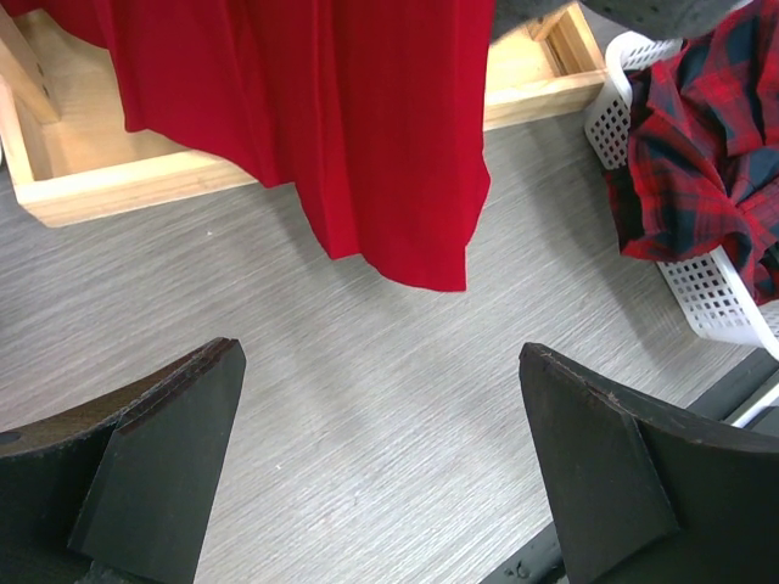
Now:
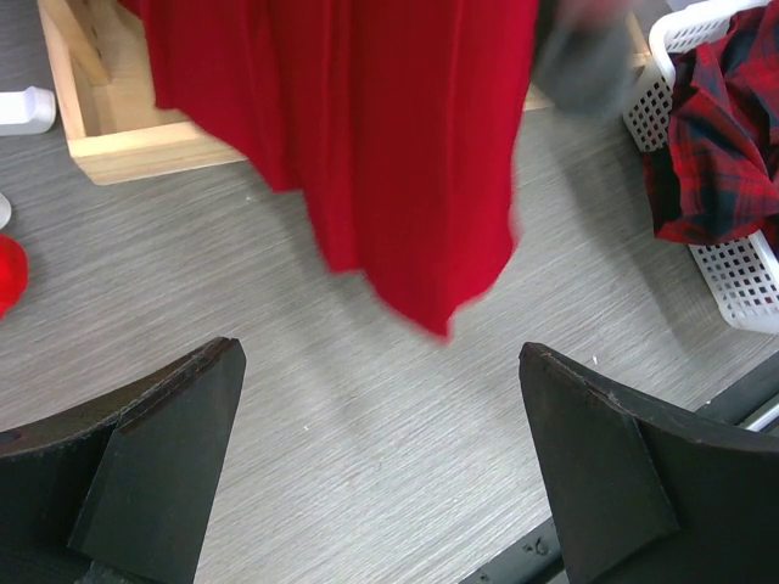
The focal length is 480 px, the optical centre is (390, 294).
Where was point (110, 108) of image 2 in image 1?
[61, 147]
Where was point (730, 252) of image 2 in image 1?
[694, 266]
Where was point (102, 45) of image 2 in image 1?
[49, 82]
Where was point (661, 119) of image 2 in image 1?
[621, 136]
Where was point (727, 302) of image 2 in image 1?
[694, 313]
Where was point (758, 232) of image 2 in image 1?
[719, 249]
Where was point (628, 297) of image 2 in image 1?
[598, 313]
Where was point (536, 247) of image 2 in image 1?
[504, 268]
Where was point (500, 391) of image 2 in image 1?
[474, 416]
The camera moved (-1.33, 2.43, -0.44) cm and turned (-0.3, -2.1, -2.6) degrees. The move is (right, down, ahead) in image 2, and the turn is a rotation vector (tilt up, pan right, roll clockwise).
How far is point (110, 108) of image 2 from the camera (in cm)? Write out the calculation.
Same point in image 1: (61, 147)
Lens distortion: small
With the camera's turn undone = (61, 147) rotated by (0.3, 2.1, 2.6) degrees = (93, 134)
Shift in y = 134 − 108 = 26 px
Pixels from centre = 134 − 294 = -160 px
Depth = (focal length × move down − pixels from centre × move ahead) / shift = (480 × 2.43 − (-160) × (-0.44)) / 26 = (1166.4 − 70.4) / 26 = 1096 / 26 = 42.2 cm
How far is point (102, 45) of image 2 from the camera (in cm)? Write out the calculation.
Same point in image 1: (49, 82)
Lens distortion: small
With the camera's turn undone = (49, 82) rotated by (0.3, 2.1, 2.6) degrees = (84, 70)
Shift in y = 70 − 45 = 25 px
Pixels from centre = 70 − 294 = -224 px
Depth = (focal length × move down − pixels from centre × move ahead) / shift = (480 × 2.43 − (-224) × (-0.44)) / 25 = (1166.4 − 98.56) / 25 = 1067.84 / 25 = 42.7 cm
